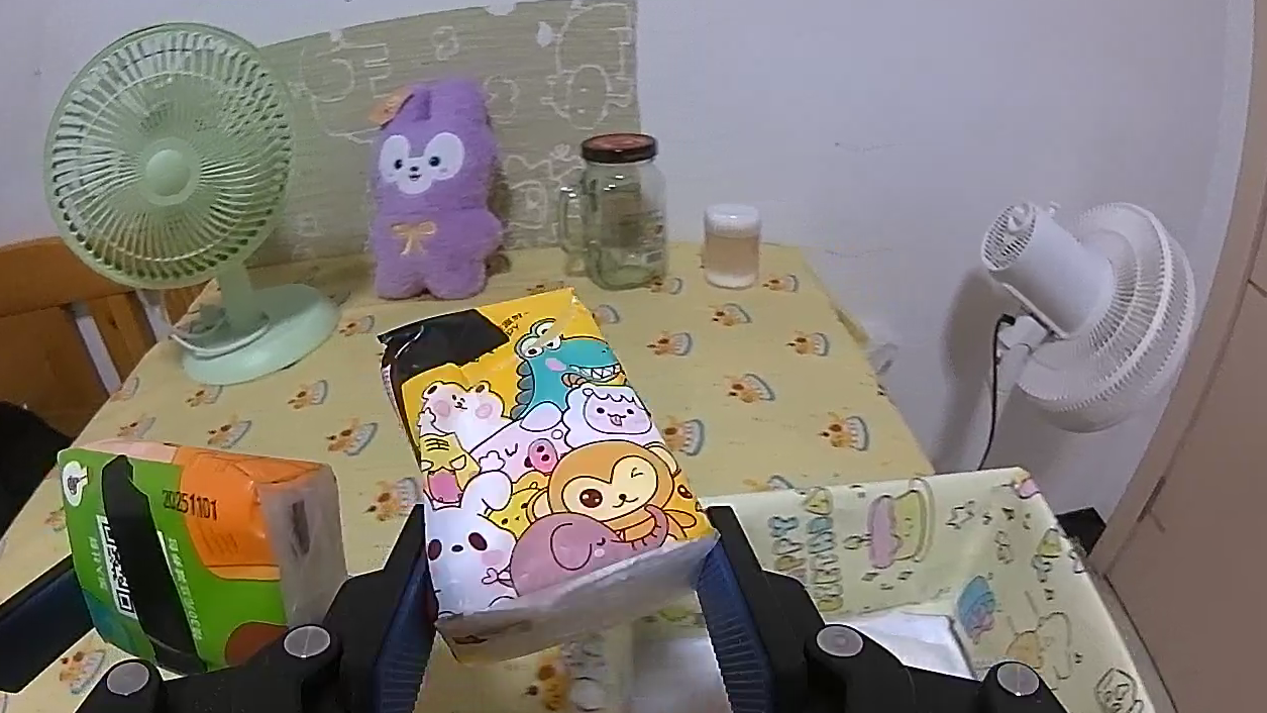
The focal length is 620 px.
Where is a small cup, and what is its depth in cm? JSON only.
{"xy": [734, 244], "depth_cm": 57.2}
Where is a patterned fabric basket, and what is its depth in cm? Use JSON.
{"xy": [1012, 549], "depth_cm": 21.0}
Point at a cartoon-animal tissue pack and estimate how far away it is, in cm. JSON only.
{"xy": [547, 469], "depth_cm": 10.9}
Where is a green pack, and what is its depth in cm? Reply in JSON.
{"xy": [194, 539], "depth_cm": 9.4}
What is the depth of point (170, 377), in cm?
52.8
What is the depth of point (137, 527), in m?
0.097
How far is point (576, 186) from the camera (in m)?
0.571
